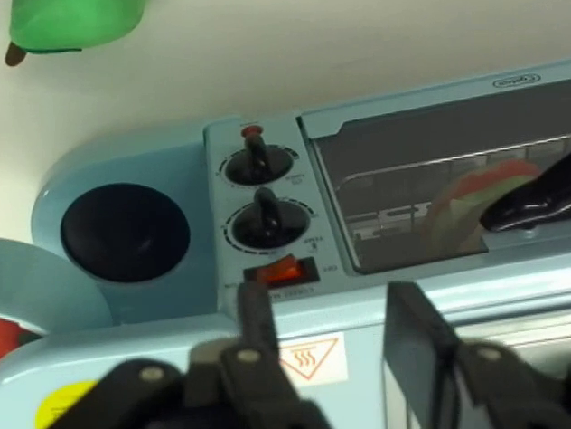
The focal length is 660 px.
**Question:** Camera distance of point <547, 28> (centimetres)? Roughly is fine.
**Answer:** 44 centimetres.

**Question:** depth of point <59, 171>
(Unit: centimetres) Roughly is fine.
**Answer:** 43 centimetres.

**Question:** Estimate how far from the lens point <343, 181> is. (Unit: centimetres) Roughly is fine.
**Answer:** 36 centimetres.

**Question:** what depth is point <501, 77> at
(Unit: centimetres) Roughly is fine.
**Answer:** 42 centimetres.

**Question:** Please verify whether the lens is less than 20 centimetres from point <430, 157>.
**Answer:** No.

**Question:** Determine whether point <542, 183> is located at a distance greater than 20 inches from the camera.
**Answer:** No.

